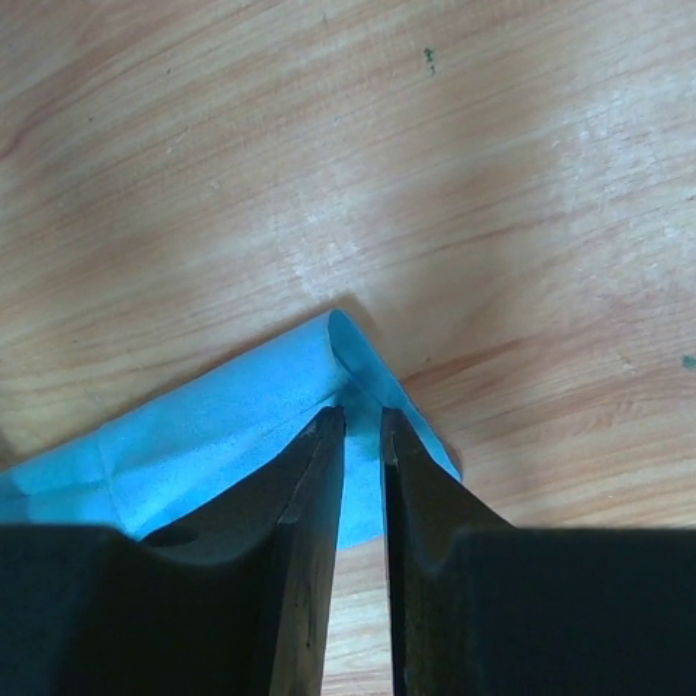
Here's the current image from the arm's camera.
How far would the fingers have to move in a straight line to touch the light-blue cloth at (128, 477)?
3 in.
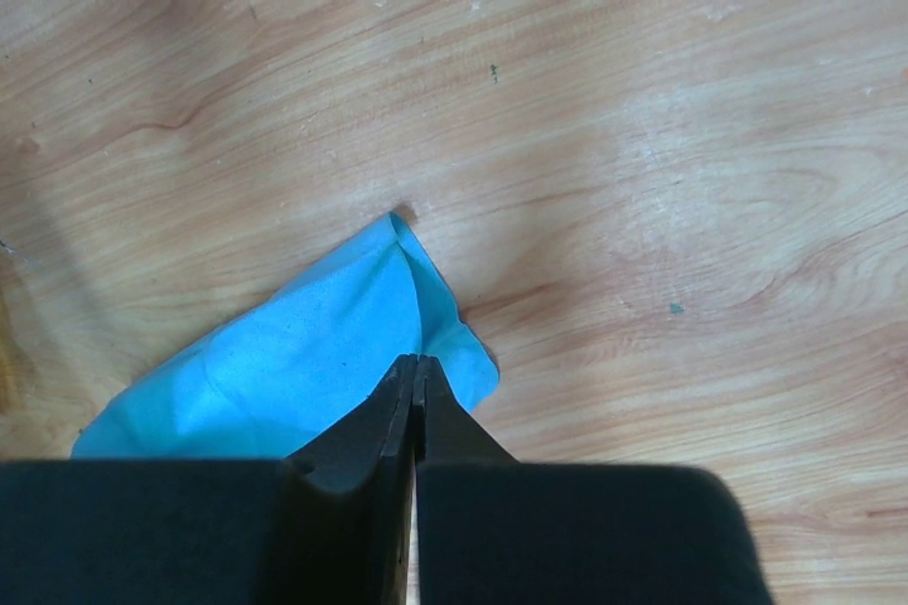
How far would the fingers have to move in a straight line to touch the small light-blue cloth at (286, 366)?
2 in.
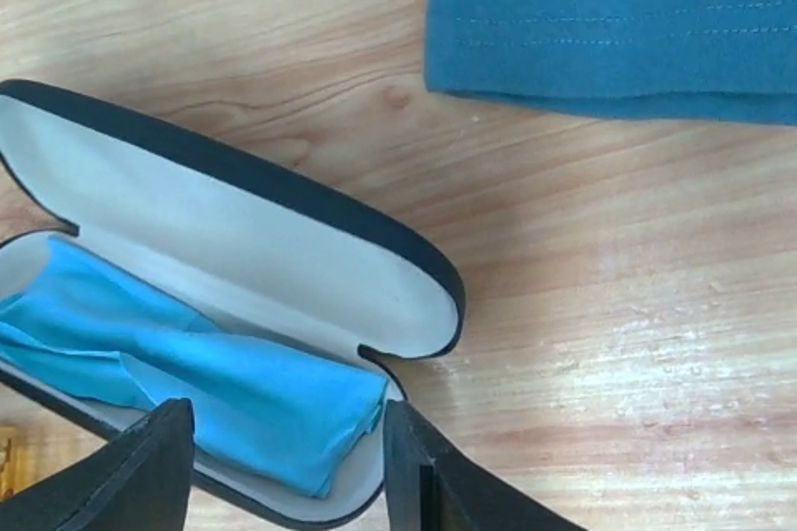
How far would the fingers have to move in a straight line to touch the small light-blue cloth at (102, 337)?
4 in.
